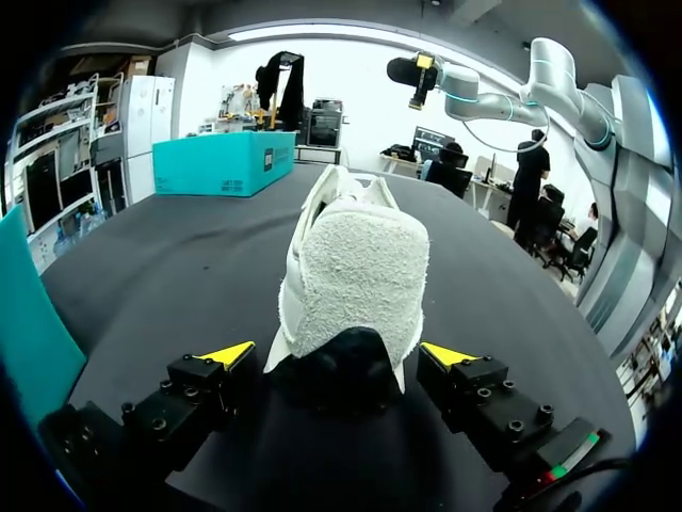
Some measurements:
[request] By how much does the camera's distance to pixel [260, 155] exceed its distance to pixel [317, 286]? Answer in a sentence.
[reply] Measured from the camera, pixel [260, 155] sits behind pixel [317, 286] by 356 mm.
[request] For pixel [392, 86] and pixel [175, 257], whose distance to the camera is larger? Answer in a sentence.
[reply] Comparing how far pixel [392, 86] and pixel [175, 257] are from the camera, the farther is pixel [392, 86].
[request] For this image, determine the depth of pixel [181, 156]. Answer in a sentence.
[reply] Pixel [181, 156] appears at a camera distance of 376 mm.
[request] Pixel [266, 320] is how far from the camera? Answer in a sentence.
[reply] Pixel [266, 320] lies at roughly 172 mm from the camera.
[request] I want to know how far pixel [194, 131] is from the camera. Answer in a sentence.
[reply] The range from the camera to pixel [194, 131] is 2548 mm.
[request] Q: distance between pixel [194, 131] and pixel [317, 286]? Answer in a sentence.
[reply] From pixel [194, 131] to pixel [317, 286] it is 3916 mm.
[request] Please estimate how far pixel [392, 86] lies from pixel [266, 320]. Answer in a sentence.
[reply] The direct distance between pixel [392, 86] and pixel [266, 320] works out to 3360 mm.
